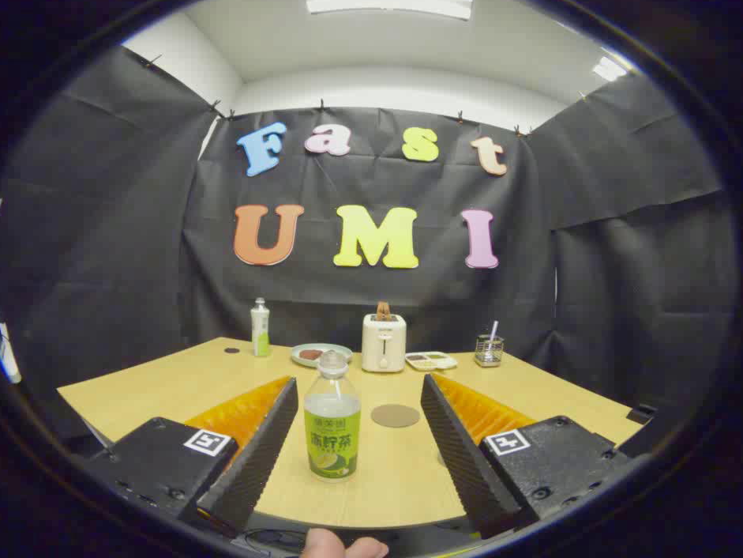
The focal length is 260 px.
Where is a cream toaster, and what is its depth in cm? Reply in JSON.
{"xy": [384, 343], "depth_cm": 67.2}
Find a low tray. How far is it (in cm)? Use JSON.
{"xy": [432, 360], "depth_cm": 74.7}
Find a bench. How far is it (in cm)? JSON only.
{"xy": [159, 393], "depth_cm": 34.7}
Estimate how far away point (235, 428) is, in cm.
8.3
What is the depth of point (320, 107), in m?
1.092
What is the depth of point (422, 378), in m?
0.618
